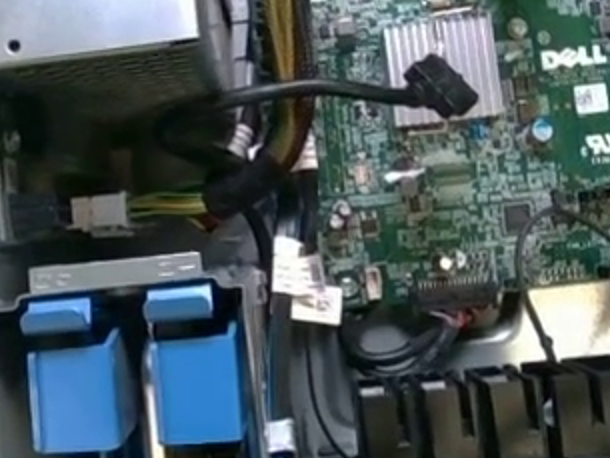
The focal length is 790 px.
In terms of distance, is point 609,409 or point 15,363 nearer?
point 15,363

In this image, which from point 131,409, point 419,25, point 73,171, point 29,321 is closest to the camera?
point 29,321

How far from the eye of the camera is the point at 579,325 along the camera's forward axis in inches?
14.08

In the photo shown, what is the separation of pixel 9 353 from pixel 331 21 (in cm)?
20.1

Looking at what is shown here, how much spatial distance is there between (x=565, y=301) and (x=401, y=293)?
2.96 inches

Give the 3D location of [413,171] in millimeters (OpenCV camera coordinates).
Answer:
(45, -25, 337)

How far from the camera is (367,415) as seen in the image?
262mm

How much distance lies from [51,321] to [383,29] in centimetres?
19.9

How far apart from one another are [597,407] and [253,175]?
0.13 m

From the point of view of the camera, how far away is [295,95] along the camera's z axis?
0.827ft

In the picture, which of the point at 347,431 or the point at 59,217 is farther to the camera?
the point at 347,431

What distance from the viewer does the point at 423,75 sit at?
275 mm

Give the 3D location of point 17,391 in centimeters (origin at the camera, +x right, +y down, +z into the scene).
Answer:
(-7.9, 4.4, 21.0)

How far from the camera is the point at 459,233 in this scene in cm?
33.9

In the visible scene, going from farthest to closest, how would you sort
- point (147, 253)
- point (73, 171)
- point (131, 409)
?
point (147, 253) → point (73, 171) → point (131, 409)

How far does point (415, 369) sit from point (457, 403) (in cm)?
5.8

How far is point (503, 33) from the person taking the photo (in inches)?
13.34

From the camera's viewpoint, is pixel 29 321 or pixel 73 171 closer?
pixel 29 321

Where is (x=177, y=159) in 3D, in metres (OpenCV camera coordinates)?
(-0.055, -0.030, 0.333)

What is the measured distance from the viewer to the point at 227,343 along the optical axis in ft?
0.65

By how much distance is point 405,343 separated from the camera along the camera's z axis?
0.34 m

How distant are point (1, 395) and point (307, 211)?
12.6cm

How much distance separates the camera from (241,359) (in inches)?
7.94
